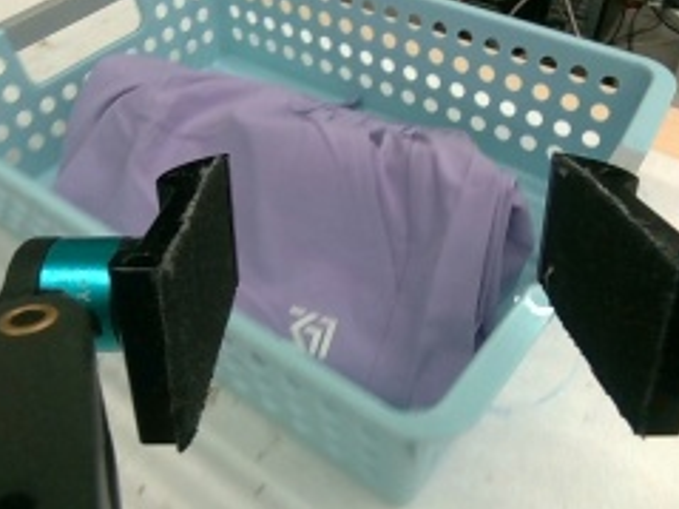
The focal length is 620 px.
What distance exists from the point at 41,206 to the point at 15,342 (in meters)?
0.175

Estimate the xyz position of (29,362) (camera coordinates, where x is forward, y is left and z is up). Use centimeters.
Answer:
(6.4, 3.2, -1.1)

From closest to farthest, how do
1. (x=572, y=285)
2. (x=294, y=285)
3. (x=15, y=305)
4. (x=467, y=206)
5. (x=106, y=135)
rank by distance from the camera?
(x=15, y=305) → (x=572, y=285) → (x=467, y=206) → (x=294, y=285) → (x=106, y=135)

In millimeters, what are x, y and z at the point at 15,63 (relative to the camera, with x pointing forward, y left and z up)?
(313, 166, 98)

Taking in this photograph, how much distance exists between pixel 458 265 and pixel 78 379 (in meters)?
0.187

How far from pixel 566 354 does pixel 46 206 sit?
0.217 metres

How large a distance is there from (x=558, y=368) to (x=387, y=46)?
0.638 ft

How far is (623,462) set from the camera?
23.6 centimetres

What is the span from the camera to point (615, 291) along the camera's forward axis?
0.088 m

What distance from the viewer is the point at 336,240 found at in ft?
0.830

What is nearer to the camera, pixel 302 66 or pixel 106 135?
pixel 106 135

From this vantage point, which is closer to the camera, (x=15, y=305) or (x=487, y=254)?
(x=15, y=305)

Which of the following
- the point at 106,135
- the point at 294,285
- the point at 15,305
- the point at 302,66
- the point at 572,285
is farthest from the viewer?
the point at 302,66

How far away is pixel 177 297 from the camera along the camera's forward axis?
0.080 metres

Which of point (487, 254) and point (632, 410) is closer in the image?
point (632, 410)

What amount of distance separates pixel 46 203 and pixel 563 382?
0.214m

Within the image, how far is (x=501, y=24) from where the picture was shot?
0.297 m

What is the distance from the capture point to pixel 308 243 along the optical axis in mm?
257

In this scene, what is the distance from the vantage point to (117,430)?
0.249m

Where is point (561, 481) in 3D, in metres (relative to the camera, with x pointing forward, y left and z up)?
(0.231, -0.082, -0.084)

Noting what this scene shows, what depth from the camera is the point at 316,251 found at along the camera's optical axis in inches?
10.08

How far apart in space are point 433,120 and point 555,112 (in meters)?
0.072

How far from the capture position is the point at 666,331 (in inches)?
3.03
